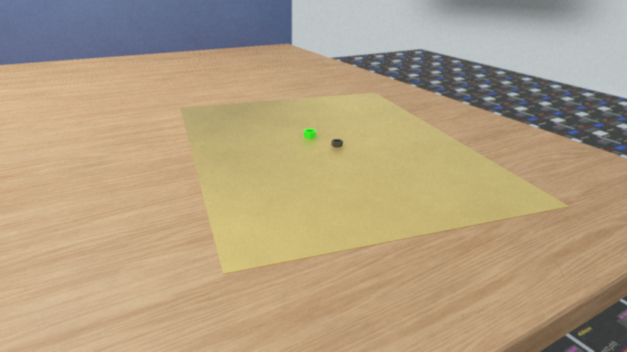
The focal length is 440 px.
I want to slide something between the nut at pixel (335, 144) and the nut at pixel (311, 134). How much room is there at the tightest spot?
3cm.

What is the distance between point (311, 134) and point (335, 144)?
4cm.

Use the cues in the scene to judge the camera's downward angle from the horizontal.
26 deg.

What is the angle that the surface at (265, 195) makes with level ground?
0 deg.

